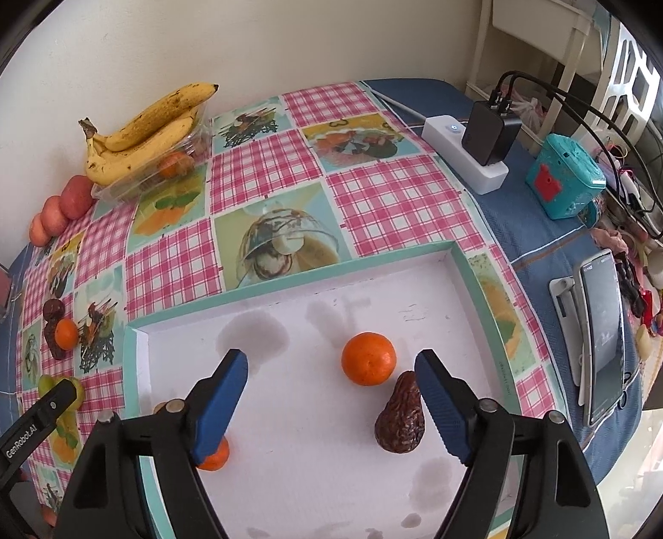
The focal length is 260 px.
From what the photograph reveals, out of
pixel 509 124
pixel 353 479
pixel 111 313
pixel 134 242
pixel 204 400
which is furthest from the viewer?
pixel 134 242

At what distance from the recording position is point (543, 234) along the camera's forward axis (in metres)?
0.221

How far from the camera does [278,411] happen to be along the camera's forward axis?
16.8cm

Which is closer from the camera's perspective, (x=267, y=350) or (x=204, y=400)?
(x=204, y=400)

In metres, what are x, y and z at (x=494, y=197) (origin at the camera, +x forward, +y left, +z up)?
(0.241, -0.180, 0.081)

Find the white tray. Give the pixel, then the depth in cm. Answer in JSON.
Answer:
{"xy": [467, 275], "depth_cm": 18.2}

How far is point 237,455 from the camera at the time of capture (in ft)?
0.498

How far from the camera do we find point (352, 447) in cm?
15.4

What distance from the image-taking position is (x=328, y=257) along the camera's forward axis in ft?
0.738

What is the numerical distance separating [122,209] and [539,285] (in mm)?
529

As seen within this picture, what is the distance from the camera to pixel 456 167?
261mm

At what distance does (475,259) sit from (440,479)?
0.189 m

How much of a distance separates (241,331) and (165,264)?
0.392 ft

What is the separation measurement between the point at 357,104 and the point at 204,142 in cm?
22.7

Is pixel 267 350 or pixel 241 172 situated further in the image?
pixel 241 172

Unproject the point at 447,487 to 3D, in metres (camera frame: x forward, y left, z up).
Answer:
(0.130, -0.088, -0.161)

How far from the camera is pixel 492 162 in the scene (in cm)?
23.0

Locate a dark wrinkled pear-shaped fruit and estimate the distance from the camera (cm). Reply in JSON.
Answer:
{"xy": [400, 421], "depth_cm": 13.8}

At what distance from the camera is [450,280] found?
8.08 inches
